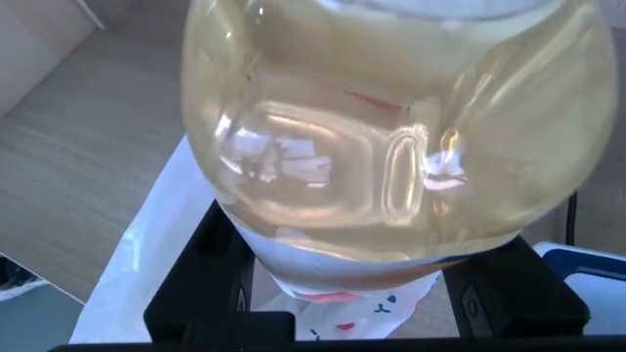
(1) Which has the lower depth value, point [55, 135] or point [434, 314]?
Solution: point [434, 314]
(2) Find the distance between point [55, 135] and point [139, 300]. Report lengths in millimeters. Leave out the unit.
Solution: 373
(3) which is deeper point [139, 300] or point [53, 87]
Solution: point [53, 87]
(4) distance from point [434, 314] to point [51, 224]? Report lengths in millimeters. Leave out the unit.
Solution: 410
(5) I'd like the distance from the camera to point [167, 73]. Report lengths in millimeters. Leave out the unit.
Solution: 464
